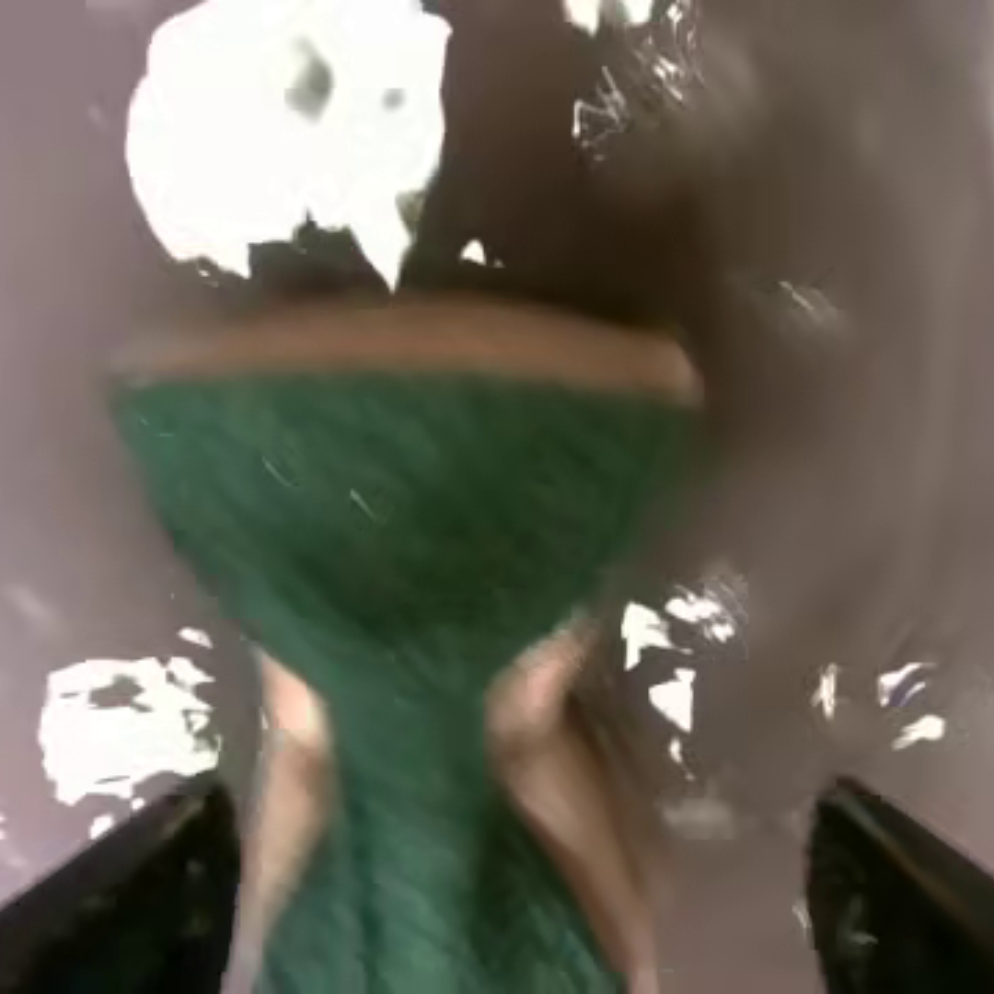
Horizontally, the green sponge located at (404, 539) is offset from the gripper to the left.
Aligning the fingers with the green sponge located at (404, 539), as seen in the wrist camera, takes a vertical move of 3.4 cm up.
